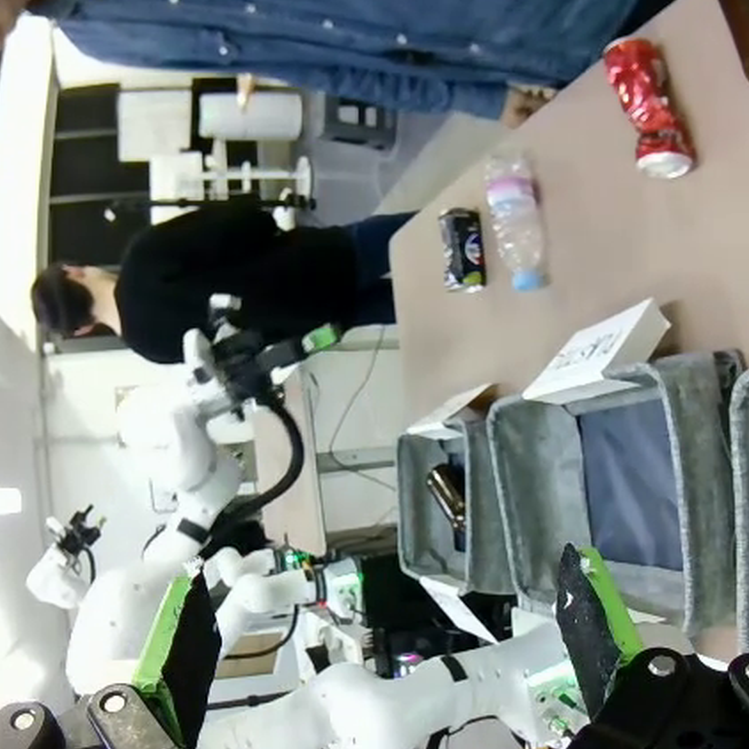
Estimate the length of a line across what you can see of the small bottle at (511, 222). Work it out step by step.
Real size ≈ 5.7 cm
Opposite edges: (491, 226), (539, 217)
Apparent size = √((539 - 491)² + (226 - 217)²) = 49 px
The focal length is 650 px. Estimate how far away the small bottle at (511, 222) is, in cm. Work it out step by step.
Distance = focal length · real size / apparent size = 650 · 5.7 / 49 = 75.6 cm
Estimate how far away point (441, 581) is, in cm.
82.8
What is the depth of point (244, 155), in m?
5.321
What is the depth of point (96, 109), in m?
5.410
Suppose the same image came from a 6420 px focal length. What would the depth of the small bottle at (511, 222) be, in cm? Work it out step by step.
Distance = focal length · real size / apparent size = 6420 · 5.7 / 49 = 746.8 cm
